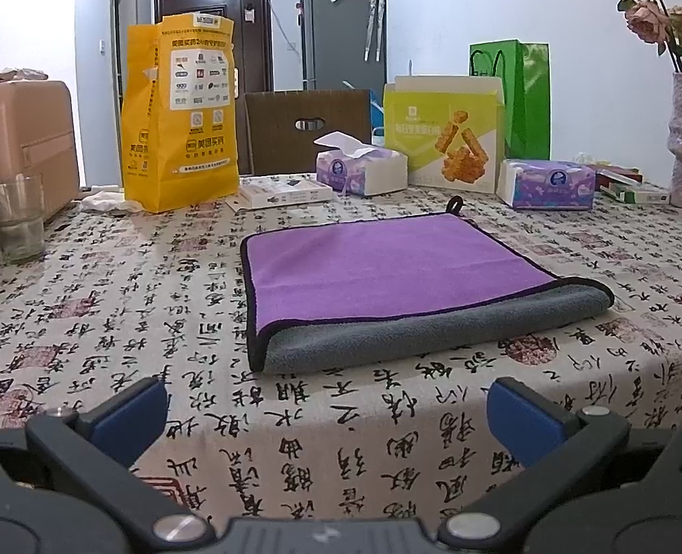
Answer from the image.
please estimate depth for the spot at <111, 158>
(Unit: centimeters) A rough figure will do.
About 340 cm.
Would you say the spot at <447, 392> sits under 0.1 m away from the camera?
Nope.
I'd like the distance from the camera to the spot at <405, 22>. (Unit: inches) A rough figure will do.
About 109 in.
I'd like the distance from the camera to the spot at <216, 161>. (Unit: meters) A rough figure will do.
About 0.80 m.
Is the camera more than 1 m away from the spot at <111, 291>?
Nope.
